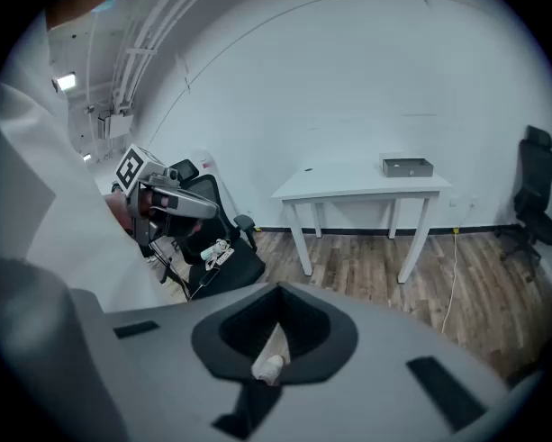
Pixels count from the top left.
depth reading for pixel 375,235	43.9 inches
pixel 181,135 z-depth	54.8 inches
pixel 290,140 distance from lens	39.1 inches
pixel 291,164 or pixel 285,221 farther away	Pixel 285,221
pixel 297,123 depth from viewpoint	35.1 inches
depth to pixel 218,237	36.3 inches
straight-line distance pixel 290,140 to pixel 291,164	7.7 inches
